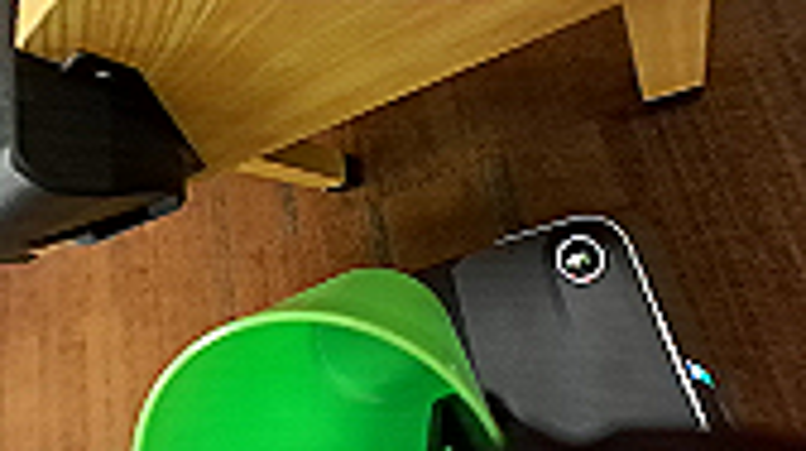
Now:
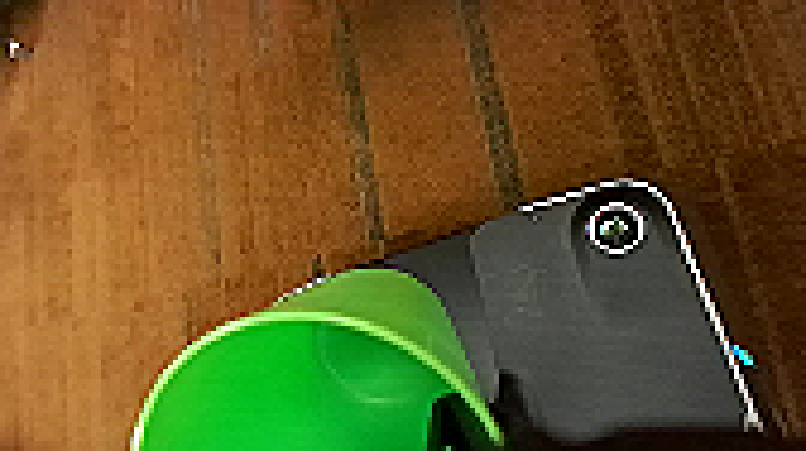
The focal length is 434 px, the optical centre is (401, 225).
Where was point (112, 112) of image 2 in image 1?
hidden
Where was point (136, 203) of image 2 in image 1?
[152, 305]
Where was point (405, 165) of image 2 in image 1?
hidden
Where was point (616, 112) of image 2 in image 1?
hidden
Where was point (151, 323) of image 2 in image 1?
hidden
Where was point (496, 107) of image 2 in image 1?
hidden
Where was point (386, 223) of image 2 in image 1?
hidden
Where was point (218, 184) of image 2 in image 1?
[236, 298]
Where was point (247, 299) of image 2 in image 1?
hidden
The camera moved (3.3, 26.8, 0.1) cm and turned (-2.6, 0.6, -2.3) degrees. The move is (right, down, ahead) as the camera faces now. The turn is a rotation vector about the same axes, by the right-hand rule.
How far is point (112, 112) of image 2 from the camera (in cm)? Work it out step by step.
In image 1: hidden, so can't triangulate
Depth by eye ≈ 177.5 cm
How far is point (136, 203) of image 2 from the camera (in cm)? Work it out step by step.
In image 1: (152, 305)
Lens distortion: small
Without the rotation = (152, 305) rotated by (2.6, -0.6, 2.3) degrees = (145, 275)
Disparity in y = 275 − 203 = 72 px
Pixels from centre = 275 − 225 = 50 px
Depth = (focal length × move down − pixels from centre × move ahead) / disparity = (434 × 26.8 − 50 × 0.1) / 72 = (11631.2 − 5) / 72 = 11626.2 / 72 = 161.5 cm
